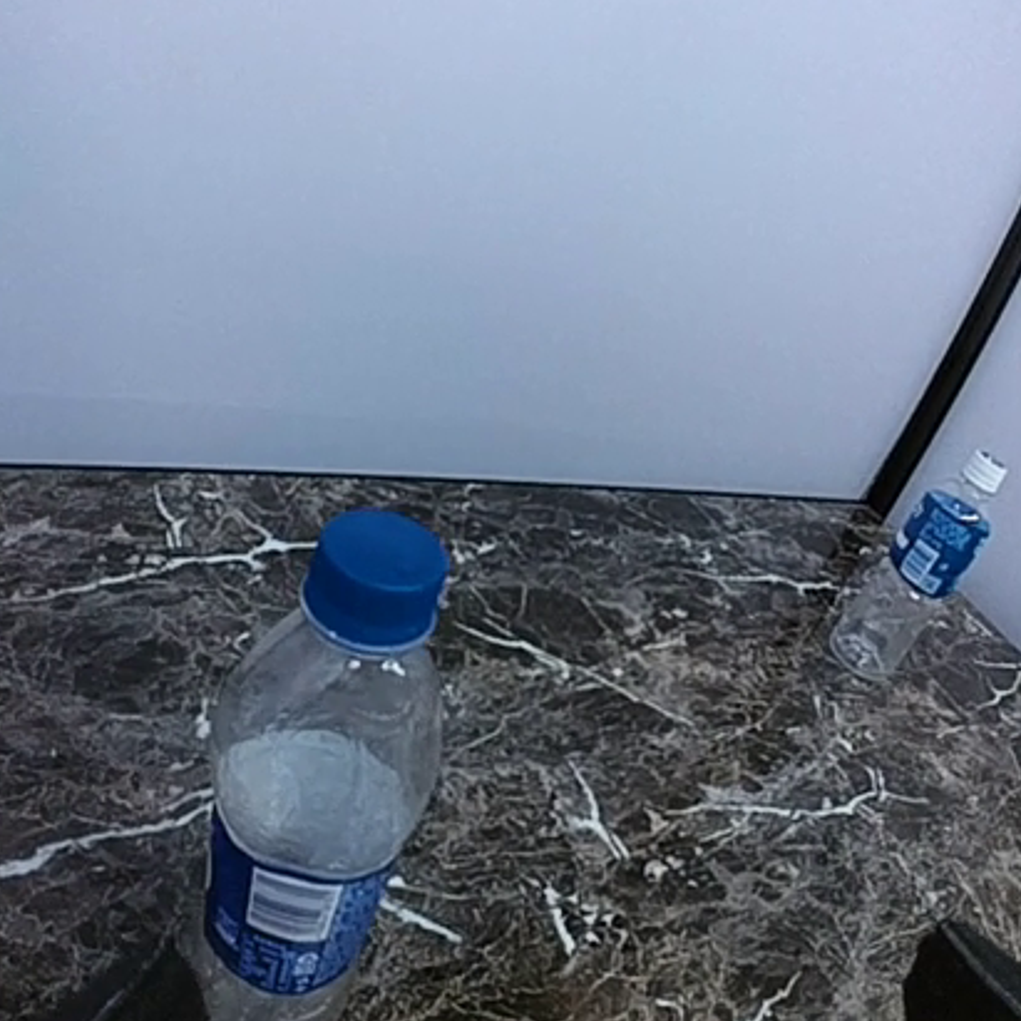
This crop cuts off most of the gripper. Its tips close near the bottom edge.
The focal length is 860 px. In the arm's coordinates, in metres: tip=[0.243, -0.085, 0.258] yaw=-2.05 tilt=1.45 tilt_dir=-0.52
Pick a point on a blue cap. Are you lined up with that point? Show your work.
Blue cap: pixel (378, 570)
Spot straight below the gripper: below the image
Offset right in the image ≈ -0.032 m
Offset up in the image ≈ 0.099 m
Image right, in the arm's axes = (cos(yaw), sin(yaw)) = (cos(-2.05), sin(-2.05)) = (-0.461, -0.887)
Image up, in the arm's axes = (-sin(yaw), cos(yaw)) = (0.887, -0.461)
Move = offset right · image right + offset up · image up = -0.032 · (-0.461, -0.887) + 0.099 · (0.887, -0.461) = (0.103, -0.017) m
Target = tip + move = (0.243, -0.085) + (0.103, -0.017) = (0.346, -0.102) m
Length of the move = √(0.103² + (-0.017)²) = 0.104 m
Lined up (within 0.02 m)? 0.104 ≥ 0.02, so no
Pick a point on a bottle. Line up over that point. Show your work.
Bottle: pixel (329, 711)
Spot straight below the gripper: below the image
Offset right in the image ≈ -0.034 m
Offset up in the image ≈ 0.088 m
Image right, in the arm's axes = (cos(yaw), sin(yaw)) = (cos(-2.05), sin(-2.05)) = (-0.461, -0.887)
Image up, in the arm's axes = (-sin(yaw), cos(yaw)) = (0.887, -0.461)
Move = offset right · image right + offset up · image up = -0.034 · (-0.461, -0.887) + 0.088 · (0.887, -0.461) = (0.094, -0.010) m
Target = tip + move = (0.243, -0.085) + (0.094, -0.010) = (0.337, -0.095) m
Length of the move = √(0.094² + (-0.010)²) = 0.095 m
Already lined up (within 0.02 m)? 0.095 ≥ 0.02, so no
